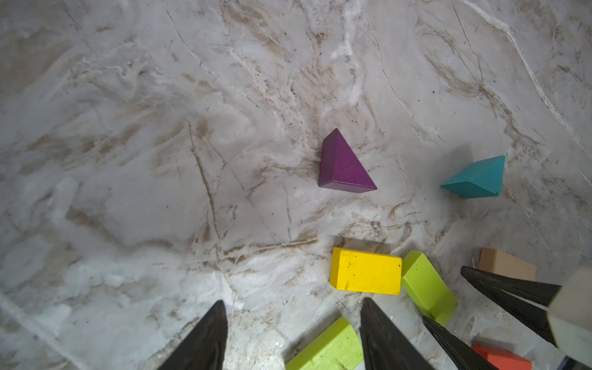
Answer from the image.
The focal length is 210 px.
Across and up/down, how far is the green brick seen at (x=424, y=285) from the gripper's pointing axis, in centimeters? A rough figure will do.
right by 12 centimeters, then down by 7 centimeters

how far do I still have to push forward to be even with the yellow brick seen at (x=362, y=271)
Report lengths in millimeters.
64 millimeters

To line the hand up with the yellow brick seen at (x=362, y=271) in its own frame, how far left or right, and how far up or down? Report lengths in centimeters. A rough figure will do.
right by 6 centimeters, then down by 5 centimeters

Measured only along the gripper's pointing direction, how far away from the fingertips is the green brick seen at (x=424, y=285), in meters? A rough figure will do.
0.07 meters

